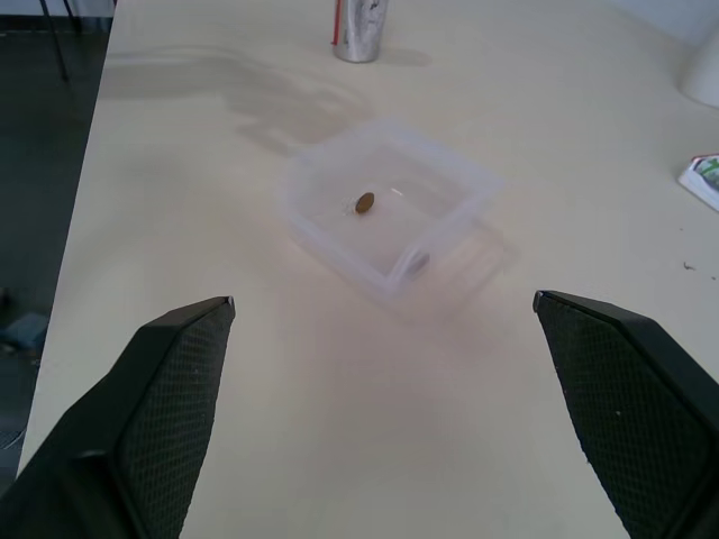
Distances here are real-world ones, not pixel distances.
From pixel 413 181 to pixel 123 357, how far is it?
0.928 ft

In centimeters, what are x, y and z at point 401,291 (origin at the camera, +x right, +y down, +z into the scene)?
(2.7, 1.2, 26.0)

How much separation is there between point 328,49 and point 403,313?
0.343 m

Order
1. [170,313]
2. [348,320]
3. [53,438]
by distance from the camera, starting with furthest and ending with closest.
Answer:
1. [348,320]
2. [170,313]
3. [53,438]

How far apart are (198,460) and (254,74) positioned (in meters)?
0.411

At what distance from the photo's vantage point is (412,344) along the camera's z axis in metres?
0.235

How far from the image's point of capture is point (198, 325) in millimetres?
81

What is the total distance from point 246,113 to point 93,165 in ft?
0.413

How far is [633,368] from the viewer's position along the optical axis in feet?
0.228

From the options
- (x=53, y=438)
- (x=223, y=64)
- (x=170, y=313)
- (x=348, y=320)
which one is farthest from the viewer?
(x=223, y=64)

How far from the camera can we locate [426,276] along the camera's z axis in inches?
10.65

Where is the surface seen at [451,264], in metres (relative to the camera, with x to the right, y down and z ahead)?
(0.060, -0.004, 0.279)

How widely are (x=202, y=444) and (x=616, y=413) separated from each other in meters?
0.072

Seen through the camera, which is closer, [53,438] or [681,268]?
[53,438]

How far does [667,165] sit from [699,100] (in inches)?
6.78

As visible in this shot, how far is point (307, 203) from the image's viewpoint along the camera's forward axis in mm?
301

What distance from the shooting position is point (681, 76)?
1.732 ft

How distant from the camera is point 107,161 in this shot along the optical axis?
0.313m

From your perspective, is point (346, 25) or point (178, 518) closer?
point (178, 518)

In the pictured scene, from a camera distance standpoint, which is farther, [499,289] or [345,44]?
[345,44]

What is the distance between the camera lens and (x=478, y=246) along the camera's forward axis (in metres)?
0.293

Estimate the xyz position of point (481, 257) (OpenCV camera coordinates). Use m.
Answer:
(0.082, -0.009, 0.287)

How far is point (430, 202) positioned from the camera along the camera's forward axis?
1.034 ft
